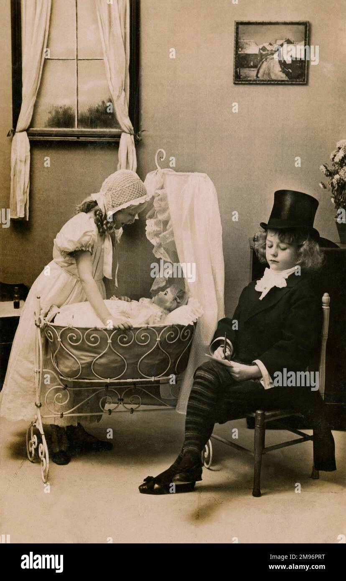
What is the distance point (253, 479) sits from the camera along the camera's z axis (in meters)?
2.37

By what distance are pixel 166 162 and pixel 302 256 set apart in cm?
79

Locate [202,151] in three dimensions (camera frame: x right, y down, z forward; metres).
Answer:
(0.14, -0.65, 2.66)

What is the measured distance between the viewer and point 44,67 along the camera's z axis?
8.34ft

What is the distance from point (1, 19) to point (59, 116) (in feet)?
1.56

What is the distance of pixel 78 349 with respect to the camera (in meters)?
2.30

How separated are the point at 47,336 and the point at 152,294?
0.56m

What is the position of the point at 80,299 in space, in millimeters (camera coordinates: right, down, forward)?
(-420, 39, 2545)

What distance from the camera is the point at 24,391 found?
255cm

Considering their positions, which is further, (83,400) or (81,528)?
(83,400)

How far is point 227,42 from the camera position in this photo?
251 cm

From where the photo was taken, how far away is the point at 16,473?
95.5 inches

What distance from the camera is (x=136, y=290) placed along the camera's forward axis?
2.71 m

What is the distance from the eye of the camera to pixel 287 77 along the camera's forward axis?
2.55 meters

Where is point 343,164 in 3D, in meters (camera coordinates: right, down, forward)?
(0.79, -0.58, 2.61)

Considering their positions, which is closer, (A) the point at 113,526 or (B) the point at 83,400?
(A) the point at 113,526

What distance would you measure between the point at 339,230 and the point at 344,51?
800 mm

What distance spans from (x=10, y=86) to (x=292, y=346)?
1704 millimetres

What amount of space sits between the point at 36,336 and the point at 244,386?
0.91 meters

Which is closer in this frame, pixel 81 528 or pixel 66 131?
pixel 81 528

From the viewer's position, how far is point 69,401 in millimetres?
2582
